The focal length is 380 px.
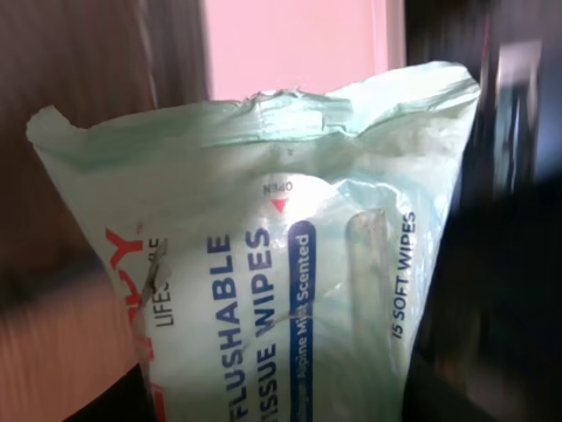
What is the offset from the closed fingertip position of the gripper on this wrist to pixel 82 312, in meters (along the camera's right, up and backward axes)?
(-0.264, -0.102, -0.409)

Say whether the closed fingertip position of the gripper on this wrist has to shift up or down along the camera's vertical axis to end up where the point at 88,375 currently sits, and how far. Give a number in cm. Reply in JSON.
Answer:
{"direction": "down", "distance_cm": 19.2}

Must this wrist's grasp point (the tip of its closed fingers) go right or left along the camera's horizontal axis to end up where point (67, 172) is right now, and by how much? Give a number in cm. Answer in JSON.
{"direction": "left", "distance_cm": 3.7}

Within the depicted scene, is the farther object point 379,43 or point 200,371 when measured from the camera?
point 379,43

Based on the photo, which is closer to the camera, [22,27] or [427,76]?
[427,76]

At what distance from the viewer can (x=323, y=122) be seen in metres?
0.067

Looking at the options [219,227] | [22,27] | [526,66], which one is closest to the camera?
[219,227]

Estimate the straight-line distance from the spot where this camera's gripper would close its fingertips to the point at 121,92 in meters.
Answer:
0.312

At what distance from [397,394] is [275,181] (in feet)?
0.137

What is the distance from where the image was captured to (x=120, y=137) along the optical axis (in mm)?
69

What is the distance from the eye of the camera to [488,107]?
457mm

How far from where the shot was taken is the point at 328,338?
69mm

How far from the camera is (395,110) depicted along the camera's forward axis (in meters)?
0.075

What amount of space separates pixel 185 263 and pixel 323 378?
0.106 ft

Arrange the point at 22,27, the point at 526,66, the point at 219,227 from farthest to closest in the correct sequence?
the point at 526,66, the point at 22,27, the point at 219,227

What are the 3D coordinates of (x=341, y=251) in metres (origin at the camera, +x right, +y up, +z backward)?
(0.011, -0.007, -0.067)

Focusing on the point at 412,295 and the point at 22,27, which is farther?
the point at 22,27

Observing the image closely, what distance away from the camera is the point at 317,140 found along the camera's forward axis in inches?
2.61

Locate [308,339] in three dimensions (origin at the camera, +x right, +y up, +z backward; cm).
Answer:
(0.5, -2.3, -6.8)

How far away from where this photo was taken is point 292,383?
2.68 inches

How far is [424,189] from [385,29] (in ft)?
1.463

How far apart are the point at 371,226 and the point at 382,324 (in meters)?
0.018

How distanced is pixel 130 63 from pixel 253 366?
33.4cm

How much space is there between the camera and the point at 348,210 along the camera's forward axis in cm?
6.7

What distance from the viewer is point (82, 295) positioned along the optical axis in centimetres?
50.3

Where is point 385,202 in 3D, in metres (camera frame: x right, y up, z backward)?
(0.019, 0.002, -0.069)

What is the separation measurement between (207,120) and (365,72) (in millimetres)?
451
